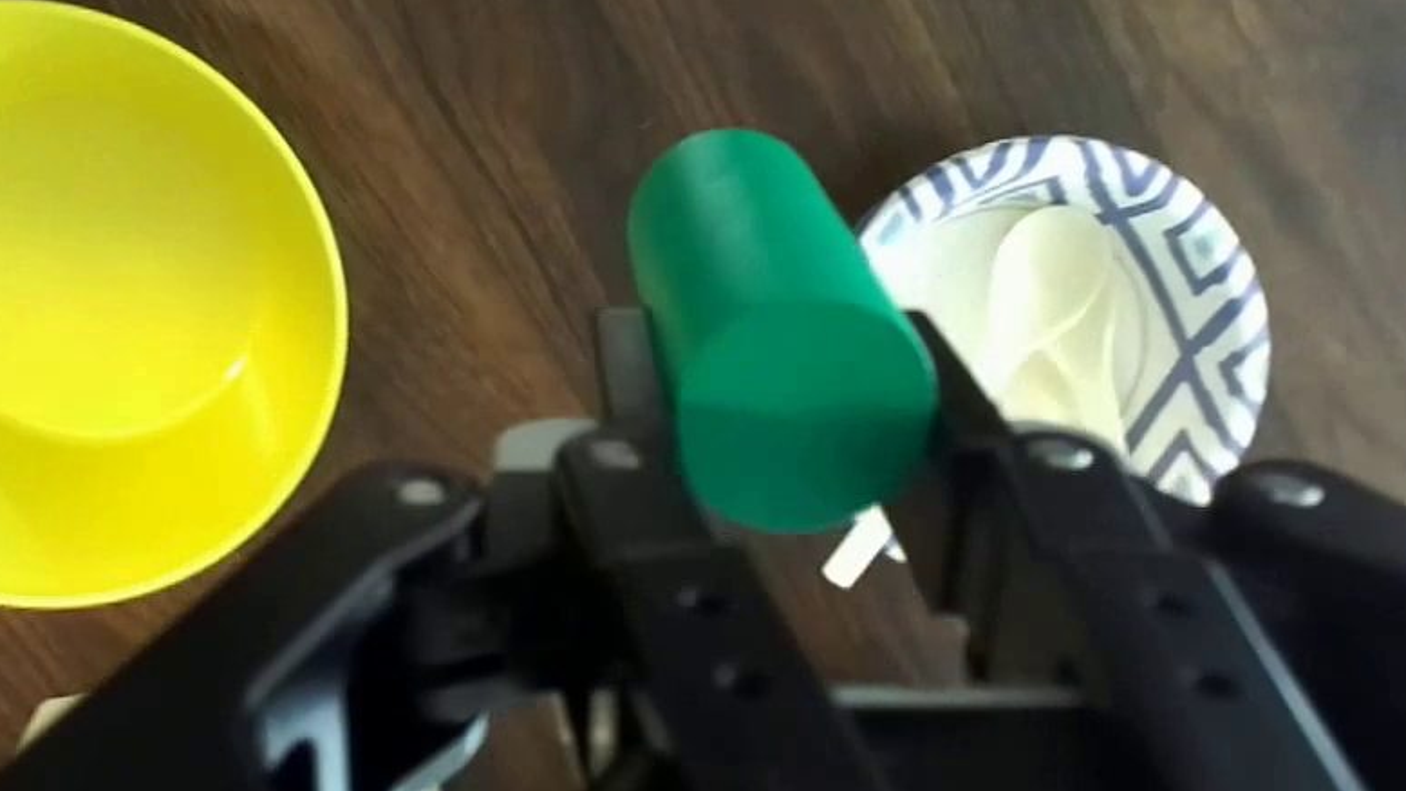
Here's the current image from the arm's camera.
What's the grasp width for the green cylinder? In mm, please. -> 25 millimeters
Which is the more distant of the white patterned dish and the green cylinder? -> The white patterned dish
Where along the depth axis is the bowl, counting from the camera? In mm, please. -> 431 millimeters
